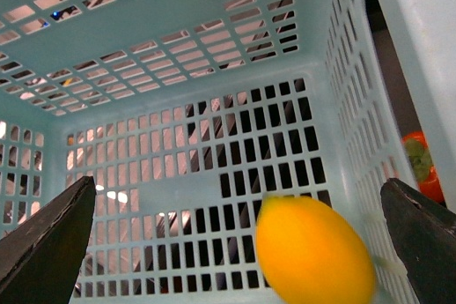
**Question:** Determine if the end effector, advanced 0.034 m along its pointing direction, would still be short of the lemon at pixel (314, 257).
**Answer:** yep

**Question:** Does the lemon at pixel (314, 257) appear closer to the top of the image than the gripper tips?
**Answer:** Nope.

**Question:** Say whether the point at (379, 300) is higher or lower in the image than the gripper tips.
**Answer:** In the image, the point at (379, 300) appears lower than the gripper tips.

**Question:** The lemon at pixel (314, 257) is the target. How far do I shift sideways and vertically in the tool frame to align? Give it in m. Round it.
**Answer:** Go 0.05 m to the right and 0.10 m down.

